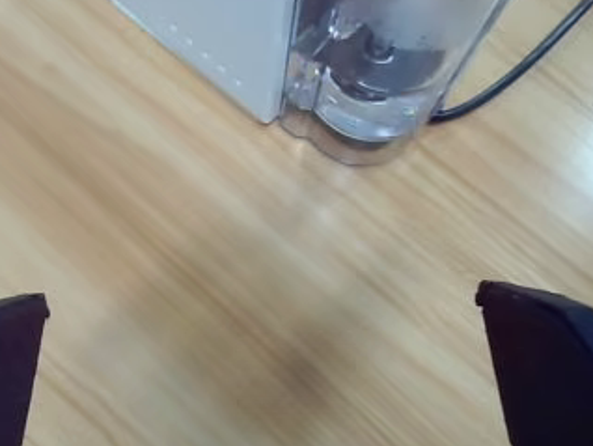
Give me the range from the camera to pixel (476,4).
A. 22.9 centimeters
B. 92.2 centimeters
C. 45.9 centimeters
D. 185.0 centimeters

A.

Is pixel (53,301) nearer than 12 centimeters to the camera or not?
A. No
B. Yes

A.

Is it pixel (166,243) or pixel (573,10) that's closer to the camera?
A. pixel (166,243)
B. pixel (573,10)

A.

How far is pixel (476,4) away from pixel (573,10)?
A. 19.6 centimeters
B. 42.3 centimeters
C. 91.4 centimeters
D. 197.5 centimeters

A.

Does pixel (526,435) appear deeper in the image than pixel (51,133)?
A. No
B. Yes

A.

